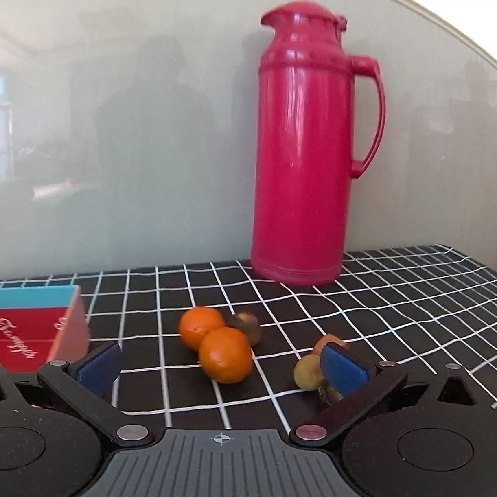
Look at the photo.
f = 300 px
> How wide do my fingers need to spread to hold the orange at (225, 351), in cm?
3.9 cm.
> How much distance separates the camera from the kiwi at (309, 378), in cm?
20.7 cm.
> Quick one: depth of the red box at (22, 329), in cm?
24.6 cm.
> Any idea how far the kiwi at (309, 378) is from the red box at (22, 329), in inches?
10.3 in.
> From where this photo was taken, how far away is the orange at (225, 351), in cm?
21.2 cm.
